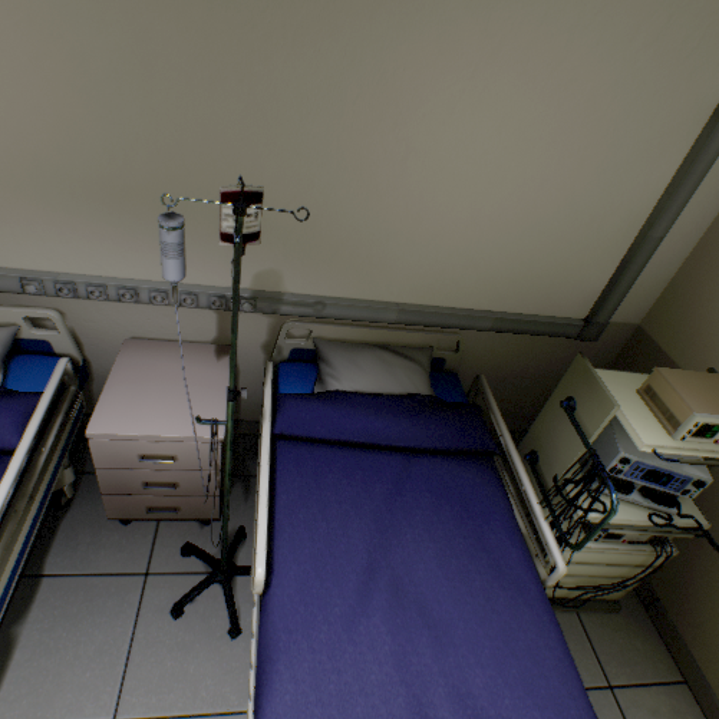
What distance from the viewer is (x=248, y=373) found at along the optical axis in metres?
2.42

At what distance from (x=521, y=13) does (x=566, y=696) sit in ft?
7.09

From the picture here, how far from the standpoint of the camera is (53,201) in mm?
1673

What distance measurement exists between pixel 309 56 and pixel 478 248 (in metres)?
1.07

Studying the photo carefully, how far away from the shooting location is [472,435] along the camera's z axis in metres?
2.10

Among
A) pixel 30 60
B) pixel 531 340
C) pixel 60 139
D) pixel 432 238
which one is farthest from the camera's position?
pixel 531 340

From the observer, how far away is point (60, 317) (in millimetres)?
1931

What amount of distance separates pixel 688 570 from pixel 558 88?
218 centimetres

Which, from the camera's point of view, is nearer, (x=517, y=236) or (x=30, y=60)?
(x=30, y=60)

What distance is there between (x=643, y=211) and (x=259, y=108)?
5.62ft

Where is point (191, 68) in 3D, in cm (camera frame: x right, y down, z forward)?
(-57, -98, 144)

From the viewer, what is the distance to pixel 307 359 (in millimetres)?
2343

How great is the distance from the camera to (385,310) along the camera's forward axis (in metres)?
2.19

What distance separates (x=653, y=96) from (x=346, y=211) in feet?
4.06

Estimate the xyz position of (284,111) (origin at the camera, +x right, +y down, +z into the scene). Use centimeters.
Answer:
(-27, -90, 157)

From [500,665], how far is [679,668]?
1338 mm

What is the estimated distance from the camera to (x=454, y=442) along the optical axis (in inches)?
81.6

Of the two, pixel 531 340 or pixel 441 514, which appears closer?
pixel 441 514

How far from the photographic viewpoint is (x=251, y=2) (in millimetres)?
1341

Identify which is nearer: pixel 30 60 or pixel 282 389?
pixel 30 60

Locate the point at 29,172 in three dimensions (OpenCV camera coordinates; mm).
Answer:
(-1226, -695, 1591)

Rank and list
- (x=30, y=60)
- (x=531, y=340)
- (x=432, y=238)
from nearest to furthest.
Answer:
(x=30, y=60), (x=432, y=238), (x=531, y=340)

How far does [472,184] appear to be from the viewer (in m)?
1.86
